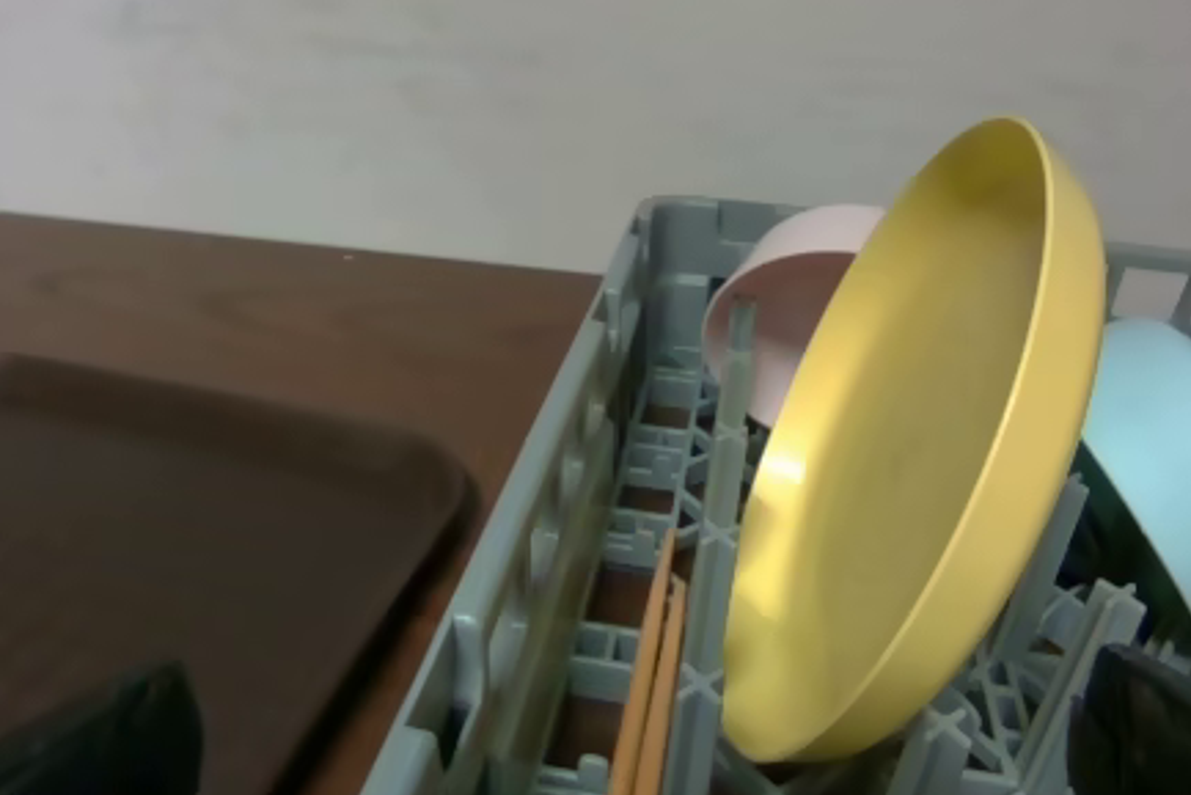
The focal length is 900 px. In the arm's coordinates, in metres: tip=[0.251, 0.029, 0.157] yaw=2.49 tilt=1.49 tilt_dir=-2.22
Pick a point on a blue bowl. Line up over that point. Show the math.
Blue bowl: pixel (1181, 474)
Spot straight below the gripper: below the image
Offset right in the image ≈ 0.168 m
Offset up in the image ≈ 0.156 m
Image right, in the arm's axes = (cos(yaw), sin(yaw)) = (cos(2.49), sin(2.49)) = (-0.795, 0.606)
Image up, in the arm's axes = (-sin(yaw), cos(yaw)) = (-0.606, -0.795)
Move = offset right × image right + offset up × image up = 0.168 × (-0.795, 0.606) + 0.156 × (-0.606, -0.795) = (-0.228, -0.022) m
Target = tip + move = (0.251, 0.029) + (-0.228, -0.022) = (0.023, 0.007) m
Distance to move = √((-0.228)² + (-0.022)²) = 0.229 m
Lined up already (within 0.02 m)? 0.229 ≥ 0.02, so no
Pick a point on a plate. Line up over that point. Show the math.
Plate: pixel (920, 449)
Spot straight below the gripper: below the image
Offset right in the image ≈ 0.092 m
Offset up in the image ≈ 0.166 m
Image right, in the arm's axes = (cos(yaw), sin(yaw)) = (cos(2.49), sin(2.49)) = (-0.795, 0.606)
Image up, in the arm's axes = (-sin(yaw), cos(yaw)) = (-0.606, -0.795)
Move = offset right × image right + offset up × image up = 0.092 × (-0.795, 0.606) + 0.166 × (-0.606, -0.795) = (-0.174, -0.076) m
Target = tip + move = (0.251, 0.029) + (-0.174, -0.076) = (0.077, -0.047) m
Distance to move = √((-0.174)² + (-0.076)²) = 0.190 m
Lined up already (within 0.02 m)? 0.190 ≥ 0.02, so no
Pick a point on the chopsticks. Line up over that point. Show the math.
Chopsticks: pixel (645, 735)
Spot straight below the gripper: below the image
Offset right in the image ≈ 0.011 m
Offset up in the image ≈ 0.123 m
Image right, in the arm's axes = (cos(yaw), sin(yaw)) = (cos(2.49), sin(2.49)) = (-0.795, 0.606)
Image up, in the arm's axes = (-sin(yaw), cos(yaw)) = (-0.606, -0.795)
Move = offset right × image right + offset up × image up = 0.011 × (-0.795, 0.606) + 0.123 × (-0.606, -0.795) = (-0.083, -0.091) m
Target = tip + move = (0.251, 0.029) + (-0.083, -0.091) = (0.168, -0.062) m
Distance to move = √((-0.083)² + (-0.091)²) = 0.123 m
Lined up already (within 0.02 m)? 0.123 ≥ 0.02, so no
